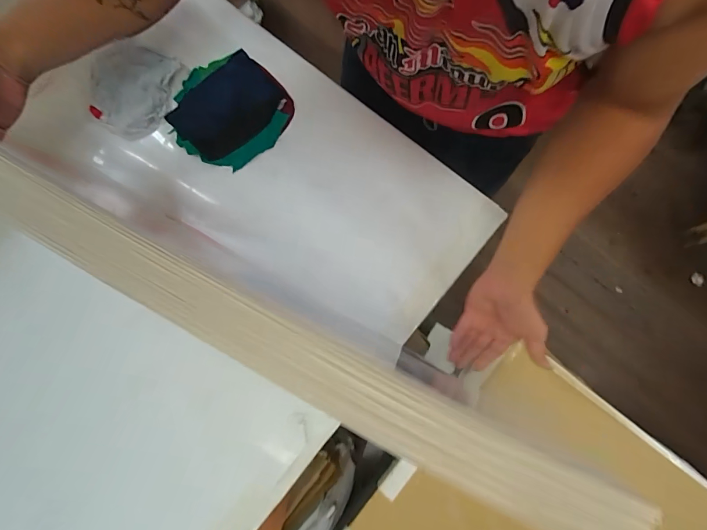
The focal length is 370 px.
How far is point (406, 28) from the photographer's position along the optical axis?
297 millimetres

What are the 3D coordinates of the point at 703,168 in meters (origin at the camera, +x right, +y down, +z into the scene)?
(1.284, -0.355, 1.345)

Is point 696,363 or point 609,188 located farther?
point 696,363

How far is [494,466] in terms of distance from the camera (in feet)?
0.755

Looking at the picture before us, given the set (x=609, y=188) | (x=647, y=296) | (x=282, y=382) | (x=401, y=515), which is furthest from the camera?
(x=647, y=296)

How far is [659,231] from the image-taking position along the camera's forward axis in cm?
138.1

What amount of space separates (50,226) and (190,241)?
0.901ft

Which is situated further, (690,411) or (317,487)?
(690,411)

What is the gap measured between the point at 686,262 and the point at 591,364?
18.99 inches

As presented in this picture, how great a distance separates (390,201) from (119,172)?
0.420 meters

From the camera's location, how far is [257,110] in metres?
0.571

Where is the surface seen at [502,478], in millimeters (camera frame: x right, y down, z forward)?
(94, 135, 231)

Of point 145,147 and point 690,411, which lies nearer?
point 145,147

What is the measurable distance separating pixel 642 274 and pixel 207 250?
153.7 cm

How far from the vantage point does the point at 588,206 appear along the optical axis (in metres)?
0.391

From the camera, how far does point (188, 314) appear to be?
25.4cm

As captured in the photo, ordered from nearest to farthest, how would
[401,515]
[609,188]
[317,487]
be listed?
1. [609,188]
2. [401,515]
3. [317,487]

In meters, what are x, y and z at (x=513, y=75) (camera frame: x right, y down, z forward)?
(0.123, -0.147, 0.283)

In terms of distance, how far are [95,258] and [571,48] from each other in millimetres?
358

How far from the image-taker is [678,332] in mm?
1231

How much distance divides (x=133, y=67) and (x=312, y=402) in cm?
62.2

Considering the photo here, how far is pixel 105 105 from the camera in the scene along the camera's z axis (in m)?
0.575

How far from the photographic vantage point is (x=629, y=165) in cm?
36.4
